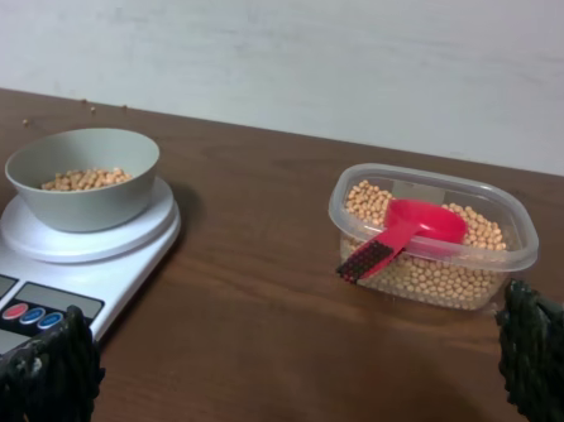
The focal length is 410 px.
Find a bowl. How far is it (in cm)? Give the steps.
Position in the image: (84, 211)
Edges: (9, 180), (153, 180)
Size in pixels = 153 − 9 = 144 px
True size ≈ 10.9 cm
Depth = focal length × true size / size in pixels = 410 × 10.9 / 144 = 31.0 cm
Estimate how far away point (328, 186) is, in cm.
50.5
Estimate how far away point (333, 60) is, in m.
0.57
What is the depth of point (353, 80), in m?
0.58
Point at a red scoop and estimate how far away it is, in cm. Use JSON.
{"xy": [416, 217], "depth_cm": 32.5}
